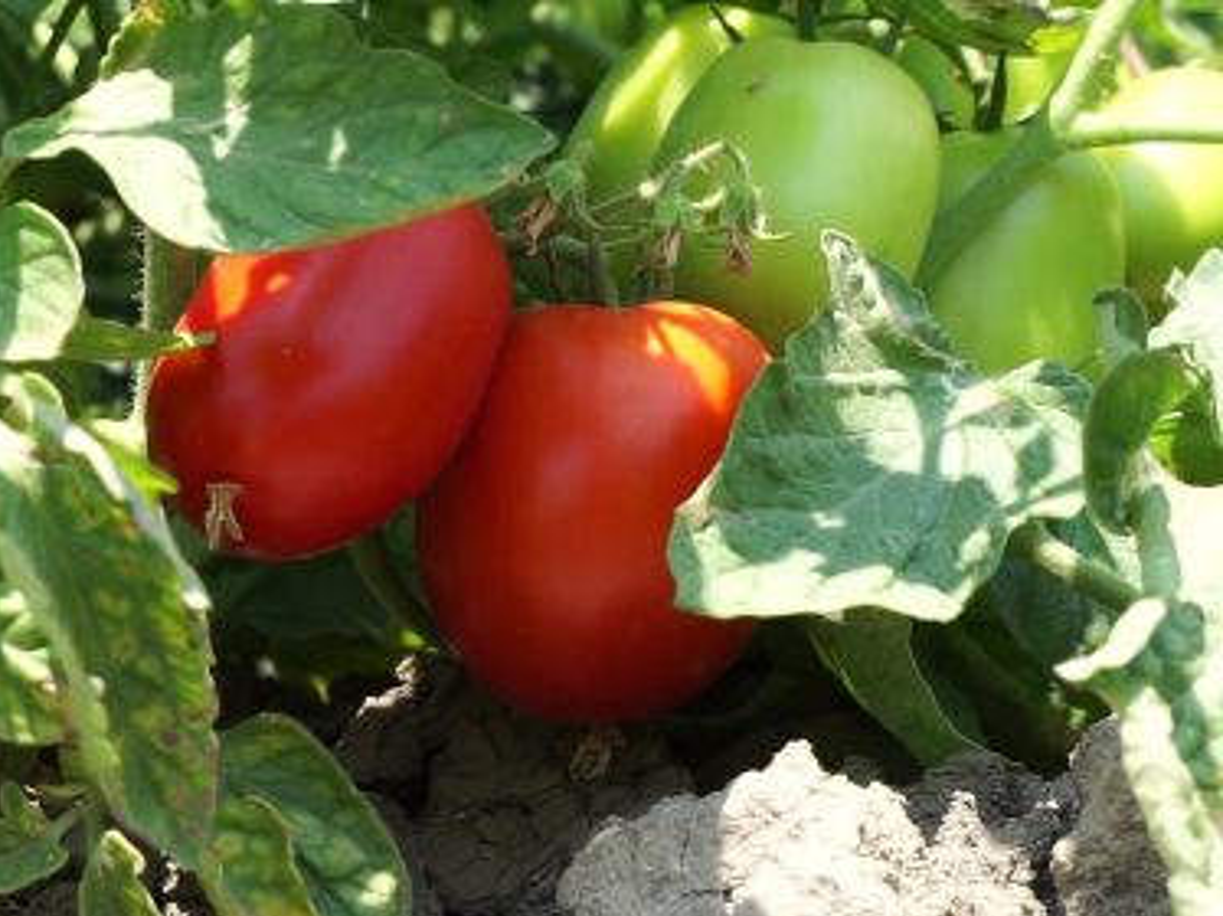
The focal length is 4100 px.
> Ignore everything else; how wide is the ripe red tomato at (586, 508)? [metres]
approx. 0.061 m
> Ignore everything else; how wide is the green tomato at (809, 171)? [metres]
approx. 0.052 m
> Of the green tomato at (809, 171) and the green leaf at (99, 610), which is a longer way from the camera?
the green tomato
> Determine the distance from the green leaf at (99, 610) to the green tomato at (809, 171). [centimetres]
approx. 20.9 cm
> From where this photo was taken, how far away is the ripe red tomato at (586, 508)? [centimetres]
approx. 73.0 cm
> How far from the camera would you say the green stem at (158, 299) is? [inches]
approx. 29.4 in
